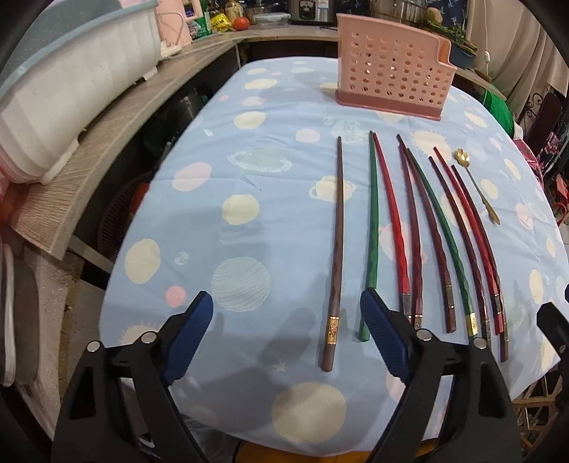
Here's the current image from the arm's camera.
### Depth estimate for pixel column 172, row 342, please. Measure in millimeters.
Approx. 67 mm

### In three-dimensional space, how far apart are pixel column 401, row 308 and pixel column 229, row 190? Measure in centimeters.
Approx. 18.9 cm

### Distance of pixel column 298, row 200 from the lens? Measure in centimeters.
Approx. 20.0 cm

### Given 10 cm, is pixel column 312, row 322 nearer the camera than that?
No

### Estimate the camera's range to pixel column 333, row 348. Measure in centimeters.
Approx. 13.4 cm

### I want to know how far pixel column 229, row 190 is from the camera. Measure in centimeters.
Approx. 21.2 cm

